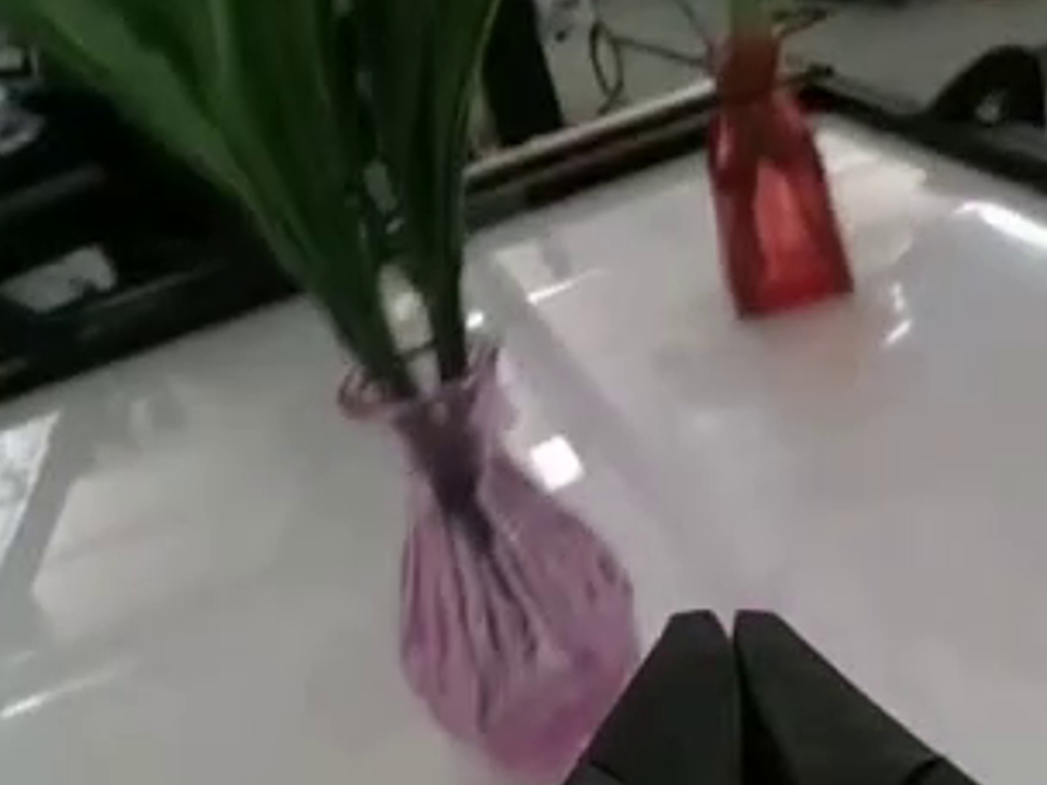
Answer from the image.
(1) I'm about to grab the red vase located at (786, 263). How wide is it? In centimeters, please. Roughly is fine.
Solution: 5cm
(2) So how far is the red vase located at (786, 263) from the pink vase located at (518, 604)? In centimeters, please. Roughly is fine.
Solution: 26cm
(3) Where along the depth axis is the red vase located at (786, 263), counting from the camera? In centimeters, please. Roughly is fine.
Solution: 47cm
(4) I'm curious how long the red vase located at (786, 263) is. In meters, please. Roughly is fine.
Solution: 0.11m
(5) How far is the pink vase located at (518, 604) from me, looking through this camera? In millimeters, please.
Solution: 264mm
